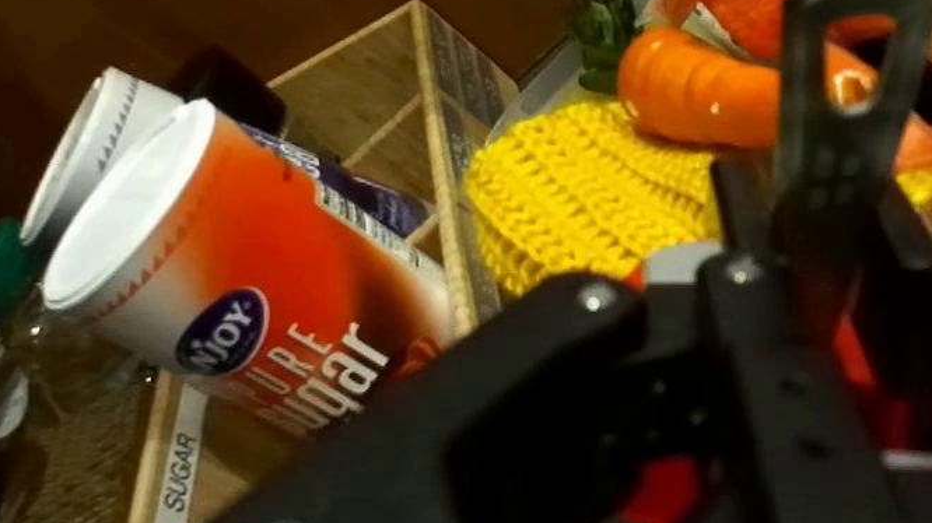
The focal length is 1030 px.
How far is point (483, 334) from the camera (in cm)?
11.3
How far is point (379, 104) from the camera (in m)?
0.578
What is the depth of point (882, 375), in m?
0.147
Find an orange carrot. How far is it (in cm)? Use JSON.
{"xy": [689, 90], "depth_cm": 33.2}
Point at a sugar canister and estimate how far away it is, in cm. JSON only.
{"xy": [283, 271], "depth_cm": 31.1}
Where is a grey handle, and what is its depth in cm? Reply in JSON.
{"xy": [840, 161], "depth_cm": 14.2}
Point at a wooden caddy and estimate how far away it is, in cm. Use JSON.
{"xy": [462, 95], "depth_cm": 50.1}
